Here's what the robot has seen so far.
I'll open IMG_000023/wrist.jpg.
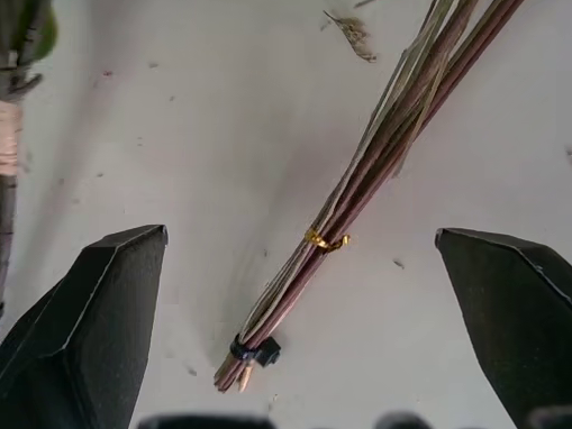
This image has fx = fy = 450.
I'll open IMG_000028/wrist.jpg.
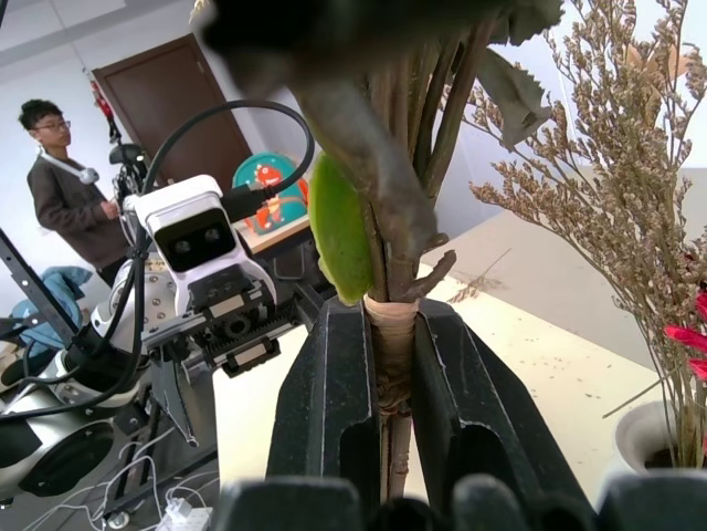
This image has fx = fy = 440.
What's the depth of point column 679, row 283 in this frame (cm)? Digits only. 14.8
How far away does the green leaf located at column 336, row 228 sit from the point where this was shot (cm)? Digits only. 7.2
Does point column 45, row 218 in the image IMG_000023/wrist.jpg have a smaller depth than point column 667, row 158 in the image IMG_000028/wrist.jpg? No.
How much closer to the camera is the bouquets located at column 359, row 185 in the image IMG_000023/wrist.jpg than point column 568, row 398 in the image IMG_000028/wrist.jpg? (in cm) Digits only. 24.9
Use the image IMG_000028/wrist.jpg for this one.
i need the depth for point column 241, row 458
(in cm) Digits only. 47.1
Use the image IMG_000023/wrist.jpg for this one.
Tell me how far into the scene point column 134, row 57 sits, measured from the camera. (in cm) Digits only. 14.7
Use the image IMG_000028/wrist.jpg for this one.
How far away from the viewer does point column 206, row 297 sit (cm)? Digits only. 25.4
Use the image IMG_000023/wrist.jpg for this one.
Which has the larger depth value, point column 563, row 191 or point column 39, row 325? point column 563, row 191
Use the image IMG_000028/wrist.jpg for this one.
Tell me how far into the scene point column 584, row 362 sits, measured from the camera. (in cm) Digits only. 40.8
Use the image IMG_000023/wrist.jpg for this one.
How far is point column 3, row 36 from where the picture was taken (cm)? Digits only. 11.6
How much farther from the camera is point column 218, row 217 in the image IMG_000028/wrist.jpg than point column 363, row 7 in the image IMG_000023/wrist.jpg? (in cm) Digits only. 12.1
